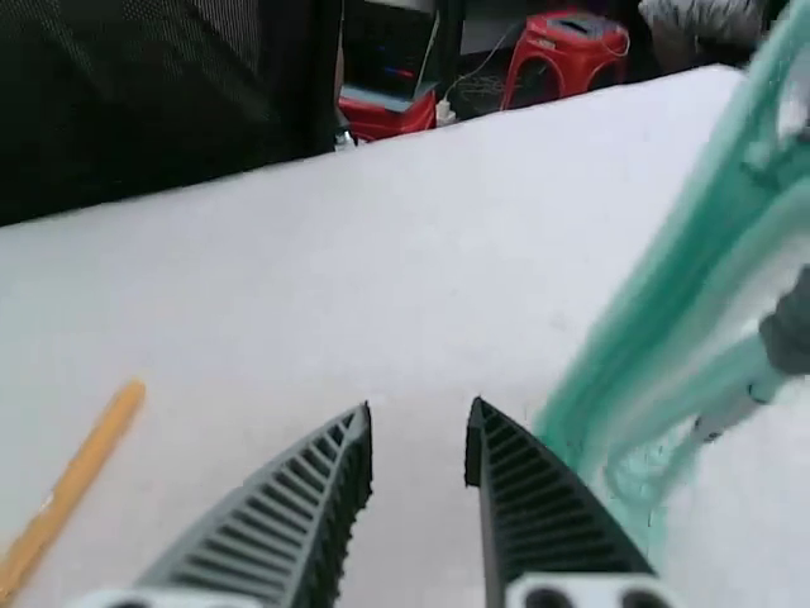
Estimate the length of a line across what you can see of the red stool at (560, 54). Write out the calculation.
Physical size: about 35.7 cm
Edges: (511, 64), (629, 41)
Apparent size = sqrt((629 - 511)^2 + (64 - 41)^2) = 120 px
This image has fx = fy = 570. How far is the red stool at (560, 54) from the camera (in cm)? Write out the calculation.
Distance from the camera = focal length * physical size / apparent size = 570 * 35.7 / 120 = 169.6 cm
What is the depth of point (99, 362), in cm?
30.4
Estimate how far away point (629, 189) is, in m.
0.42
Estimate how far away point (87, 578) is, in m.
0.23
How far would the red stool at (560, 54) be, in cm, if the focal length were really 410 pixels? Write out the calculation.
Distance from the camera = focal length * physical size / apparent size = 410 * 35.7 / 120 = 122.0 cm
